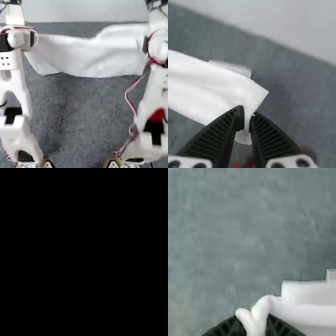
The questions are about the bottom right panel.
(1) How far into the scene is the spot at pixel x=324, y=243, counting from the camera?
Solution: Roughly 33.6 centimetres.
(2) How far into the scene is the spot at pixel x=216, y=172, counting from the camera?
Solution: Roughly 38.5 centimetres.
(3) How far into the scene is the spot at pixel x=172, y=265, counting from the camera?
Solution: Roughly 34.8 centimetres.
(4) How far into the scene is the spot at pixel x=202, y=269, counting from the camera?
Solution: Roughly 34.2 centimetres.
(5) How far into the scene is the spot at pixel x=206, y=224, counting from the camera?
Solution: Roughly 36.1 centimetres.
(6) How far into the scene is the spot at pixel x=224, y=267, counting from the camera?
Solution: Roughly 34.0 centimetres.
